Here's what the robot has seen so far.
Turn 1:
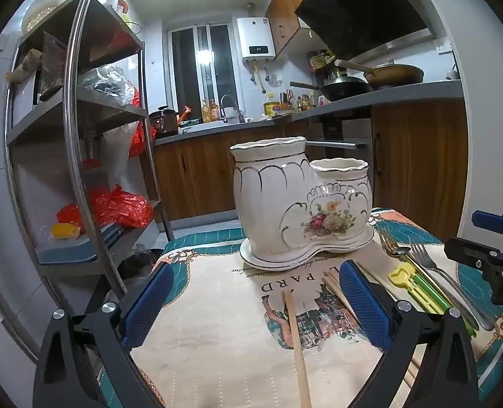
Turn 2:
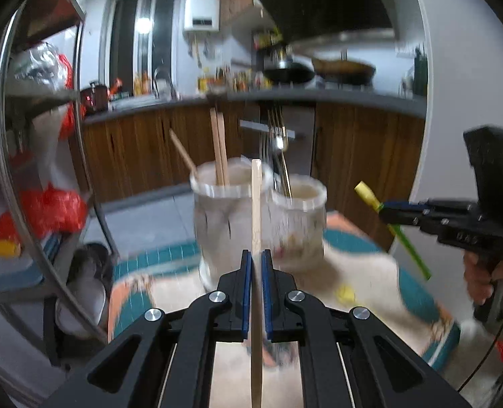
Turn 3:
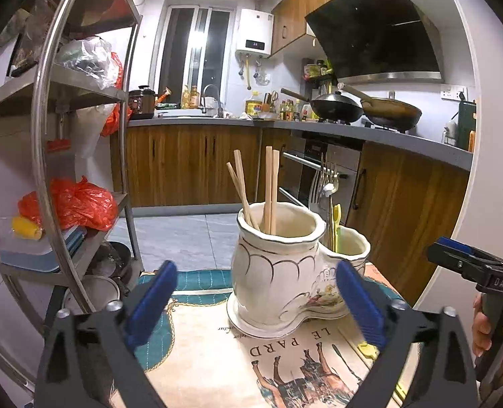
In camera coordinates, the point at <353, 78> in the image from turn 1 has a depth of 37 inches.
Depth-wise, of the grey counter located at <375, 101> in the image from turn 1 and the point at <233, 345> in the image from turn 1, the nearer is the point at <233, 345> in the image from turn 1.
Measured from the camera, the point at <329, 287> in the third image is 8 inches away.
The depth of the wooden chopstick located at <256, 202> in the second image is 6 inches.
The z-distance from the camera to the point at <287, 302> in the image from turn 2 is 3 inches.
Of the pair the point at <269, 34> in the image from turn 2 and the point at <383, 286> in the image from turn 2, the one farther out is the point at <269, 34> in the image from turn 2.
